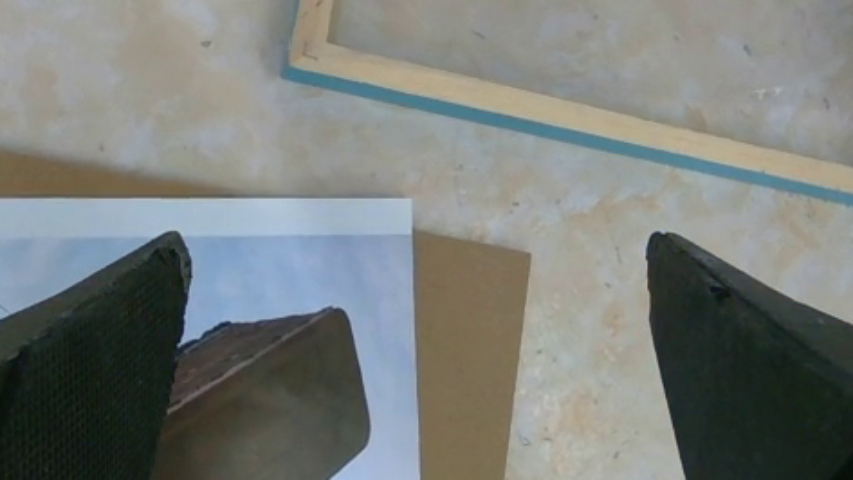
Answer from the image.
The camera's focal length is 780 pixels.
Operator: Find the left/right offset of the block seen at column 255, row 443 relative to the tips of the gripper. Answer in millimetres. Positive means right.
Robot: -67
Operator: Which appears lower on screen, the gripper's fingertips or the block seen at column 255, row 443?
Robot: the block seen at column 255, row 443
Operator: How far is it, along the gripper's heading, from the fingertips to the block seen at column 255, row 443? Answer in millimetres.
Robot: 33
